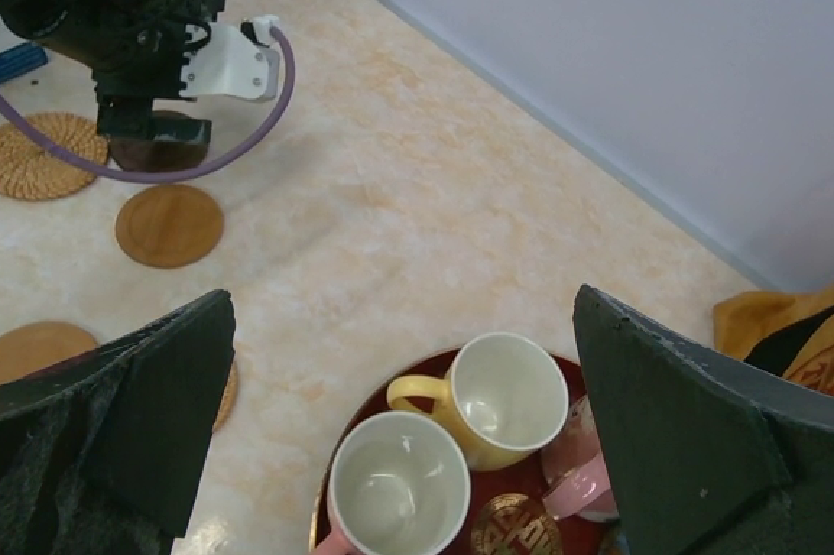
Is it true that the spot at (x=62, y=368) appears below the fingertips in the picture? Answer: Yes.
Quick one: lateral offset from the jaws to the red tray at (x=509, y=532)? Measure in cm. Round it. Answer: Just about 7 centimetres to the right.
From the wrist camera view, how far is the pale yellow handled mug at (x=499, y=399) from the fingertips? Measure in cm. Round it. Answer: Around 32 centimetres to the pale yellow handled mug at (x=499, y=399).
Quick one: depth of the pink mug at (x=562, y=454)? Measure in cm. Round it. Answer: Around 40 centimetres.
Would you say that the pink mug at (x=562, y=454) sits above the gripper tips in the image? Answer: No.
